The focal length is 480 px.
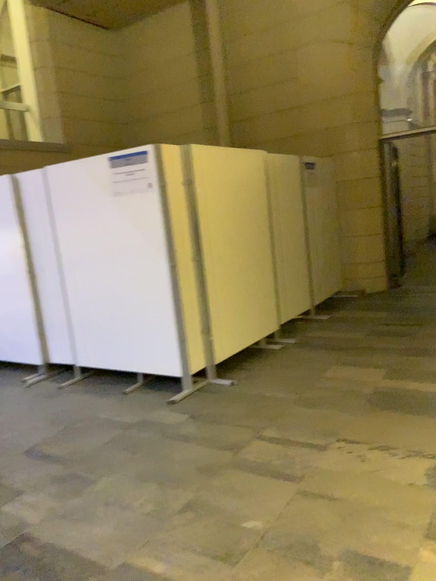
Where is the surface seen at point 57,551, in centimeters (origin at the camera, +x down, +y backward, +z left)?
(115, -209, 69)

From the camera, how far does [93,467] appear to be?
279 centimetres

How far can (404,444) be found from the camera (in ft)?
8.66

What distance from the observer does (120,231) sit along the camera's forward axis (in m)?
3.81

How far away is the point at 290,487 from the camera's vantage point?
236 cm

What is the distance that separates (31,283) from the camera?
4.51 metres

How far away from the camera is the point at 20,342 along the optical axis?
4703 mm

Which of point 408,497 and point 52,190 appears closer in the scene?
point 408,497

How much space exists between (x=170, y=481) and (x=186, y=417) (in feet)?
2.65

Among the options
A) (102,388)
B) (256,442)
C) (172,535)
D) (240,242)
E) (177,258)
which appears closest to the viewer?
(172,535)

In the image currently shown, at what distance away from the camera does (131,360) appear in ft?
13.2

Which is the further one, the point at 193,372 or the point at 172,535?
the point at 193,372

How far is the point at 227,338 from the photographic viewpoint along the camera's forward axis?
4312mm

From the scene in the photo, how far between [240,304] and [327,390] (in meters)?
1.28

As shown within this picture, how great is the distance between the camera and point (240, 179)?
4.51 metres

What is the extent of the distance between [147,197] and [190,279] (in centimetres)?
75

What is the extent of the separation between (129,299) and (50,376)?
1.28 meters

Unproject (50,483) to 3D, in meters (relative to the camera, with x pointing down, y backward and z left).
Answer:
(1.10, -2.67, 0.92)

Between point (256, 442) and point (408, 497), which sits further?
point (256, 442)

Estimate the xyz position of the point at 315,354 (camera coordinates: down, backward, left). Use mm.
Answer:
(639, -4426, -901)

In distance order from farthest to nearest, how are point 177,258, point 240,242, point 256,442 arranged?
point 240,242 → point 177,258 → point 256,442

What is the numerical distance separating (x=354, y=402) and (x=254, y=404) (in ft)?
2.26

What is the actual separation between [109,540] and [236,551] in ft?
1.88
